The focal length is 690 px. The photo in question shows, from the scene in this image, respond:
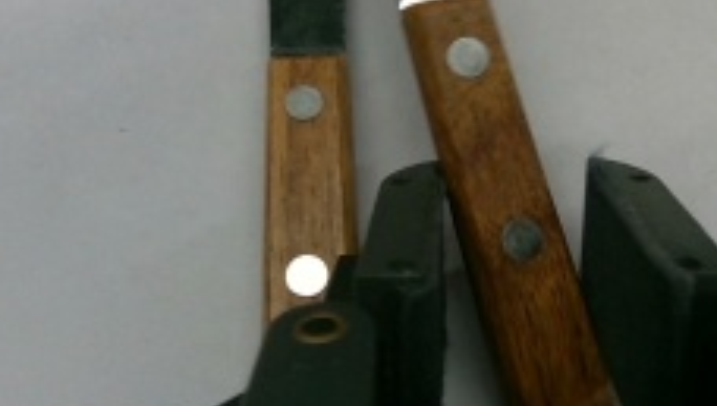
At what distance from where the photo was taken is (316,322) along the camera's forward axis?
0.068 metres

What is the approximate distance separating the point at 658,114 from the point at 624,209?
1.73 inches

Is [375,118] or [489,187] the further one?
[375,118]

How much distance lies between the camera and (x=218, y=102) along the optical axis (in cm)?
12.2

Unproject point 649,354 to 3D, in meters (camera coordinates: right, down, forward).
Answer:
(0.031, 0.016, 0.070)

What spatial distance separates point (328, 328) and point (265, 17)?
2.92 inches

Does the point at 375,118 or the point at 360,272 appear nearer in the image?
the point at 360,272

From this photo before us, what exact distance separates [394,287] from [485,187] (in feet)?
0.104

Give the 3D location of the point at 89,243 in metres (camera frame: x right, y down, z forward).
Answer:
(-0.043, 0.006, 0.119)

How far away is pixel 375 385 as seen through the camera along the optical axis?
0.062m

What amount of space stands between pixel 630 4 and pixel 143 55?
88 mm

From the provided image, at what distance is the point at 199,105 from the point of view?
12.2 cm

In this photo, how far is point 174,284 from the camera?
4.54 inches

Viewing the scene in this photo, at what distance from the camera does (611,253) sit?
0.261 feet

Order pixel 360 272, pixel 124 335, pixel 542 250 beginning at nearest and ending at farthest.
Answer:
pixel 360 272, pixel 542 250, pixel 124 335

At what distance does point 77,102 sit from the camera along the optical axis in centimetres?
12.5

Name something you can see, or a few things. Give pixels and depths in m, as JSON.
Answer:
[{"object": "knife", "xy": [306, 29], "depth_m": 0.118}, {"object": "fork", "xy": [507, 250], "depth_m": 0.094}]

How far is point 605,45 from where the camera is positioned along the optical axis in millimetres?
116
